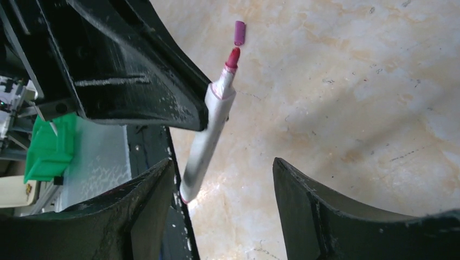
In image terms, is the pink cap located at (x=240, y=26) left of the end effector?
no
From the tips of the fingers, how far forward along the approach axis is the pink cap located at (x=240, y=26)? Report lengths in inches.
8.7
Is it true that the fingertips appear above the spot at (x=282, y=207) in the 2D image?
yes
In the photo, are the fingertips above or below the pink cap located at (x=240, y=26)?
below
